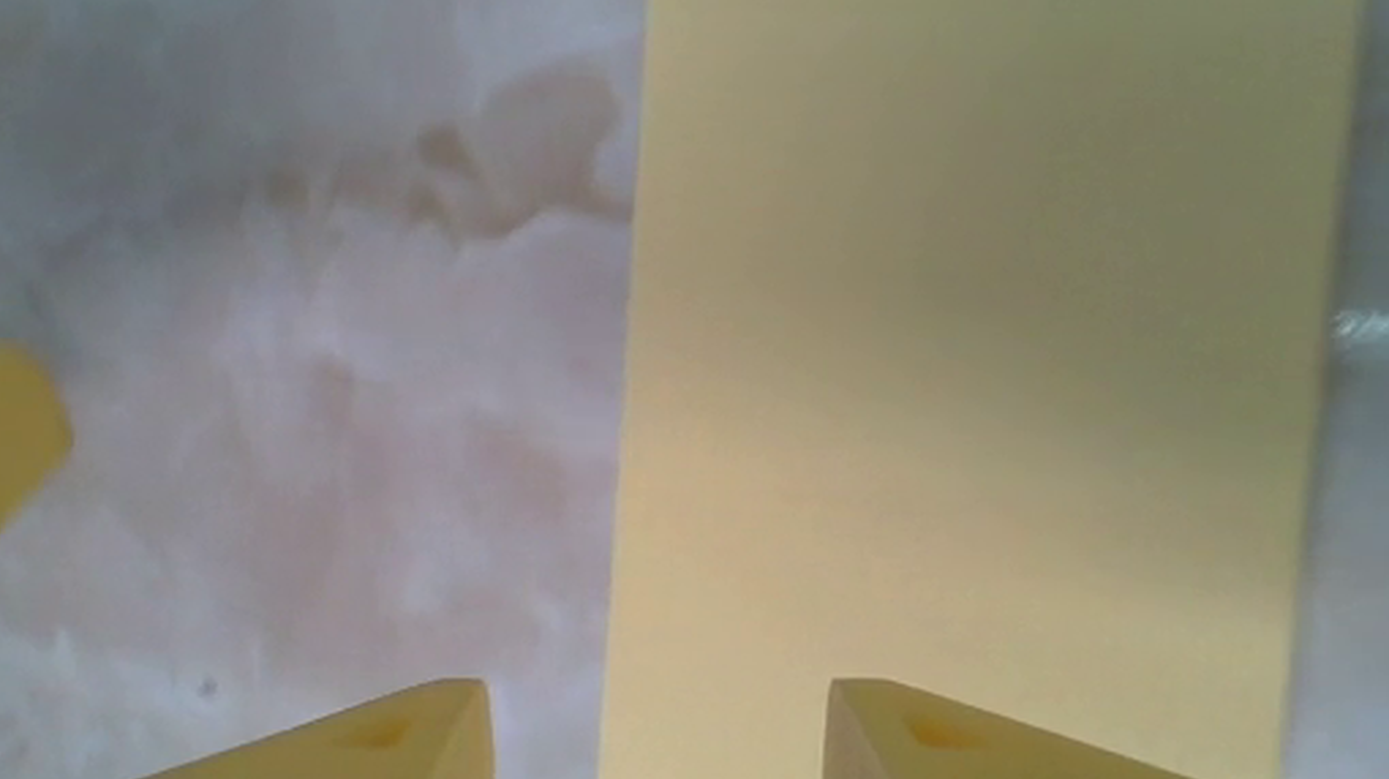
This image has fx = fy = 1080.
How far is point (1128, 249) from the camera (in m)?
0.138
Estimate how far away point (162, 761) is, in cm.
22.0
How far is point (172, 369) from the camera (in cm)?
21.4
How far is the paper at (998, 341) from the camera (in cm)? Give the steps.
True size ≈ 9.4 cm
Endpoints: (629, 318), (1322, 362)
Apparent size = √((1322 - 629)² + (362 - 318)²) = 694 px
Distance = focal length · true size / apparent size = 1080 · 9.4 / 694 = 14.6 cm
